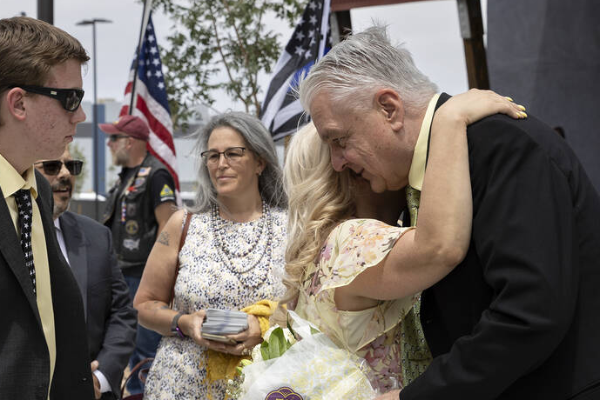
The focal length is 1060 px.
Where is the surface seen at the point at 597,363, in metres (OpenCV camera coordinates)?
(0.65, 0.36, 2.33)

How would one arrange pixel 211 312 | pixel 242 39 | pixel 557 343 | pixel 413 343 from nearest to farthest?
pixel 557 343, pixel 413 343, pixel 211 312, pixel 242 39

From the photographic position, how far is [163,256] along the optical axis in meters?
4.57

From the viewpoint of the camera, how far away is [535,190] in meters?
2.30

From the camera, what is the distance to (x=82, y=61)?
2.88m

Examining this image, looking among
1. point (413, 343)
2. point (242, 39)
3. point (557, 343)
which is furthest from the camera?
point (242, 39)

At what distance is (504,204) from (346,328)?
0.64 m

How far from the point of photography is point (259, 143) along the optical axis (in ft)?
15.1

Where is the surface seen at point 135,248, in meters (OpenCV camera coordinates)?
(-1.25, 0.37, 8.02)

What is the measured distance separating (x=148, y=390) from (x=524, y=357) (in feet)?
8.34

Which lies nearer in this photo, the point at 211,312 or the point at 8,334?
the point at 8,334

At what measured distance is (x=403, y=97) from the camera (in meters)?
2.56

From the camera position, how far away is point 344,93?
8.43 ft

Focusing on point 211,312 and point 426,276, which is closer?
point 426,276

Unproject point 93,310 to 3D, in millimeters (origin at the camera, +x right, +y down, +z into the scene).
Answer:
(-861, 460, 4396)

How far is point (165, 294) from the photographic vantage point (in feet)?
15.0

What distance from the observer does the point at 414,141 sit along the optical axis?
8.37 ft

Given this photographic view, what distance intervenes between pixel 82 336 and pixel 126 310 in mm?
1596

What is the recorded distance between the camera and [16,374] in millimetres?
2599

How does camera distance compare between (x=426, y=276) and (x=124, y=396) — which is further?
(x=124, y=396)

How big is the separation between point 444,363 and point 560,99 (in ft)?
57.7

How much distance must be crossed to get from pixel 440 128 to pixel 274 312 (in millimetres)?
854

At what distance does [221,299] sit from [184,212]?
18.5 inches
